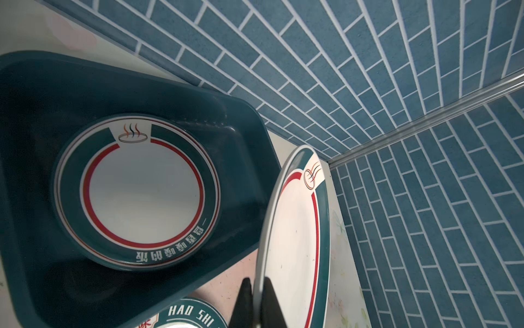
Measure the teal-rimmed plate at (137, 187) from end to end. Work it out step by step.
Real size ≈ 18.7 cm
Endpoints: (133, 115), (139, 269)
Size in the image = √((139 - 133)² + (269 - 115)²) = 154 px
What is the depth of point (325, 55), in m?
0.385
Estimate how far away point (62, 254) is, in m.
0.186
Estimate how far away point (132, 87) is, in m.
0.239
